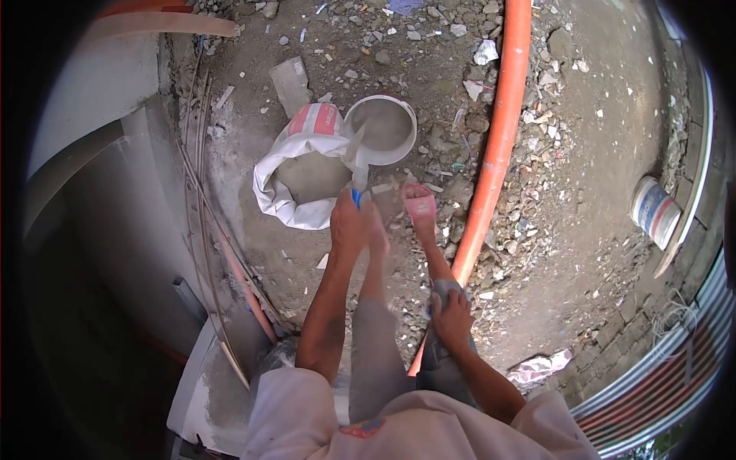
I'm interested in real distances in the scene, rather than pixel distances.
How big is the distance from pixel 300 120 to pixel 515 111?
610 mm

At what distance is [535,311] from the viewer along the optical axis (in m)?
1.306

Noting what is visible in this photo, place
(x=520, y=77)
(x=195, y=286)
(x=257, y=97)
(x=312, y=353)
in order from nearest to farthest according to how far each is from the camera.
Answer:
(x=312, y=353)
(x=520, y=77)
(x=257, y=97)
(x=195, y=286)

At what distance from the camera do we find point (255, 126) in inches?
25.85

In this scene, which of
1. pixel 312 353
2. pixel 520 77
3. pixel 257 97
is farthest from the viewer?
pixel 257 97

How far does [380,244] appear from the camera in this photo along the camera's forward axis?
2.586 ft

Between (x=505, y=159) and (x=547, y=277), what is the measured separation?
87.2cm

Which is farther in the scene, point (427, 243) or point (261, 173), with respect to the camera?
point (427, 243)

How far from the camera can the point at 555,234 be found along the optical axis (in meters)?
0.920

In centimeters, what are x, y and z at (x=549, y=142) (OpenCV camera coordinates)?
(63.3, -34.5, 68.7)

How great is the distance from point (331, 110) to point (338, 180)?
236 mm

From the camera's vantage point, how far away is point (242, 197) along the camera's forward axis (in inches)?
31.10

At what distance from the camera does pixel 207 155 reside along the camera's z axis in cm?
68.6

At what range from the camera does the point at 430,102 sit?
630 millimetres

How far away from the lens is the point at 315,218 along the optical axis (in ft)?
2.126

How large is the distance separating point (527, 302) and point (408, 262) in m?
0.888

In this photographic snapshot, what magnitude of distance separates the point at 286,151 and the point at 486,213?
2.097 ft

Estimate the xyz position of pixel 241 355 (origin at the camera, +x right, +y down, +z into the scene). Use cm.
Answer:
(-74.6, 64.2, 95.8)

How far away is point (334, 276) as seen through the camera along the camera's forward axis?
0.379 m

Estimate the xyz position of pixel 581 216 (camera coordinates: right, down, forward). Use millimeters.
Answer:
(961, -81, 838)

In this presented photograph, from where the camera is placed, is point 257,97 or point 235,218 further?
point 235,218

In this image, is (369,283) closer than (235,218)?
Yes

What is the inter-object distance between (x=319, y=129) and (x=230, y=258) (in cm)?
81.1
